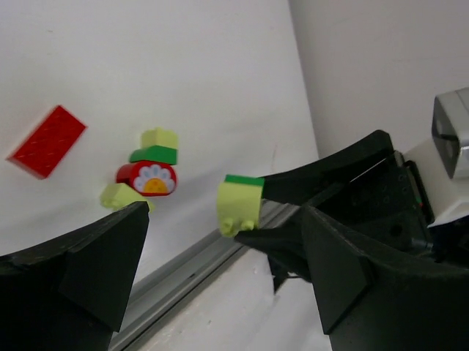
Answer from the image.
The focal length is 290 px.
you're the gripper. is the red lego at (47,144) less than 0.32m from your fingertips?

yes

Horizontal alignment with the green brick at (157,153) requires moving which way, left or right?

In this image, the green brick at (157,153) sits on the gripper's left.

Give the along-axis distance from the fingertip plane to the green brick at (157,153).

Moving straight along its axis, the tool tip reaches the level of the green brick at (157,153) after 0.147m.

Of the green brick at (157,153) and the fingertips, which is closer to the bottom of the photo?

The fingertips are closer to the bottom edge than the green brick at (157,153).

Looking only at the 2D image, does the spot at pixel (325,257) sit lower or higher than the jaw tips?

In the 2D image, the spot at pixel (325,257) appears lower than the jaw tips.

